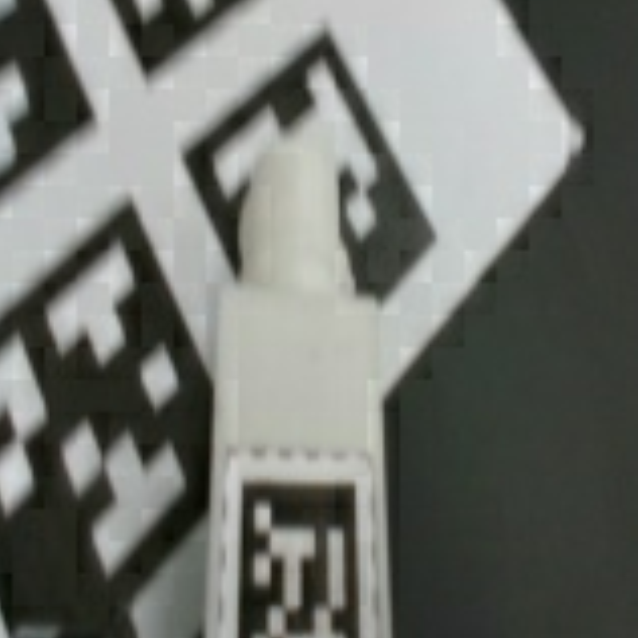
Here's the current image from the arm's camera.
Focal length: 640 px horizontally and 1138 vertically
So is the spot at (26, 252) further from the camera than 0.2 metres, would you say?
no
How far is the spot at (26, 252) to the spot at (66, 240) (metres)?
That's roughly 0.008 metres.
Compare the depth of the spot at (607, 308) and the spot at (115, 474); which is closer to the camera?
The nearer one is the spot at (115, 474).
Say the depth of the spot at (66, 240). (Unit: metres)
Depth: 0.152 metres.
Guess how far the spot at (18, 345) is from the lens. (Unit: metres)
Depth: 0.144 metres.
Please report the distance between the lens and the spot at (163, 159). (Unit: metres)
It's roughly 0.162 metres from the lens.
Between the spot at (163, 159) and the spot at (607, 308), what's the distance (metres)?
Roughly 0.117 metres in a straight line.
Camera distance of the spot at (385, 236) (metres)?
Around 0.163 metres.
